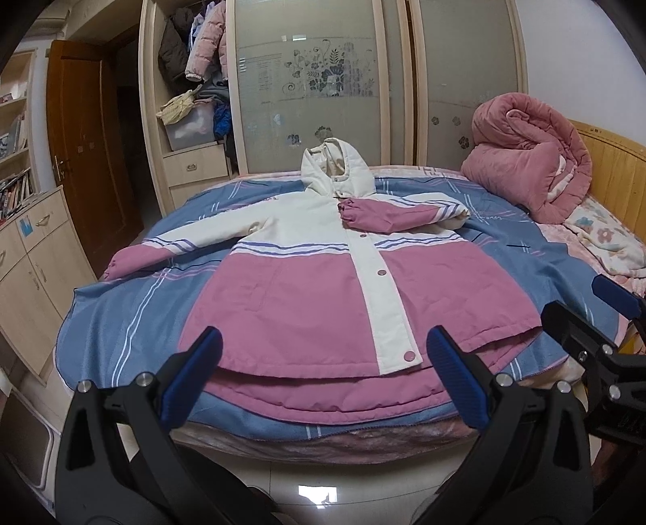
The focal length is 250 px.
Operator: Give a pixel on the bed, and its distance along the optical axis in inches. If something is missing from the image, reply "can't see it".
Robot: (121, 307), 14 inches
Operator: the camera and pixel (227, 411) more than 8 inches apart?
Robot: yes
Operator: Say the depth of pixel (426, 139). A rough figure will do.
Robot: about 48 inches
